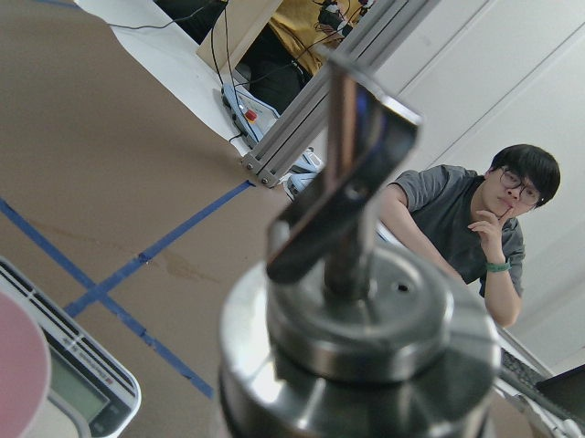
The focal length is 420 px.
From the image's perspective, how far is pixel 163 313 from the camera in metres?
0.360

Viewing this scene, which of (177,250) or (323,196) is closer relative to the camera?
(323,196)

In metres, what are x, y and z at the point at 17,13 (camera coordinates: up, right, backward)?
(0.266, -0.357, -0.544)

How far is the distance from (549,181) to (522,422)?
79.3 cm

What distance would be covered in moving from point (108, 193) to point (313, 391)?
1.160 ft

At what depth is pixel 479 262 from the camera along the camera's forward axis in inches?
55.58

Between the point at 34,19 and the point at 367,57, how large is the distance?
1.474 feet

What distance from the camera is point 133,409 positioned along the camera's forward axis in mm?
263

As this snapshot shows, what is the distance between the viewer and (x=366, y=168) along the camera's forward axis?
0.405ft

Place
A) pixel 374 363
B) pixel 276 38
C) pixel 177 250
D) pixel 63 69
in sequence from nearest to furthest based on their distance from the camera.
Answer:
pixel 374 363 < pixel 177 250 < pixel 63 69 < pixel 276 38

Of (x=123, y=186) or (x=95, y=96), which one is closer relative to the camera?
(x=123, y=186)

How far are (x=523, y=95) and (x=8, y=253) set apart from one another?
2421mm

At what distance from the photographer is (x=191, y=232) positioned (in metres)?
0.467

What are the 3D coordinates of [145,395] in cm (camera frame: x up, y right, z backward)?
(-12.6, -10.5, -29.9)

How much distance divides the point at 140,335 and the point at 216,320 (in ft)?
0.268

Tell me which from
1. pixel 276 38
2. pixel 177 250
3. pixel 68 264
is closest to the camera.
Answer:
pixel 68 264

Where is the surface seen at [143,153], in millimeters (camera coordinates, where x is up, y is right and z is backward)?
(77, -182, -511)

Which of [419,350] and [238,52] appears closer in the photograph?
[419,350]

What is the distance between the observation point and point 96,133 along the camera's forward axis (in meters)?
0.479

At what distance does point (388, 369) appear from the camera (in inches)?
5.16

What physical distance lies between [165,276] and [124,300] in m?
0.055

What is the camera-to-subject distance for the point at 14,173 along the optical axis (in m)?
0.359

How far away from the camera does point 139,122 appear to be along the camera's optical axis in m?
0.558
